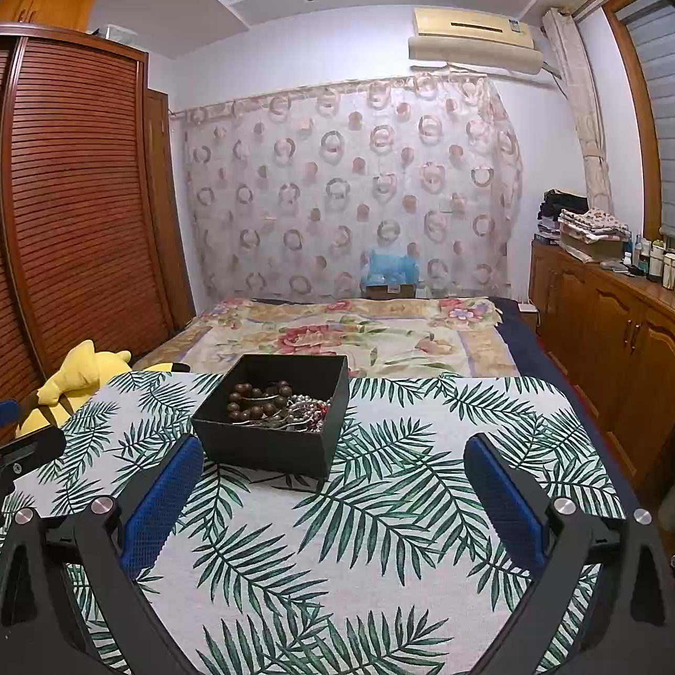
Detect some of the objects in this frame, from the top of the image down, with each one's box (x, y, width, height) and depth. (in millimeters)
patterned curtain: [185, 74, 337, 228]; 1971 mm
wooden cabinet: [529, 252, 29, 91]; 1690 mm
wooden cabinet: [550, 262, 38, 119]; 1401 mm
bed: [6, 299, 630, 376]; 194 mm
yellow plush toy: [16, 340, 173, 97]; 608 mm
black box: [191, 354, 158, 125]; 370 mm

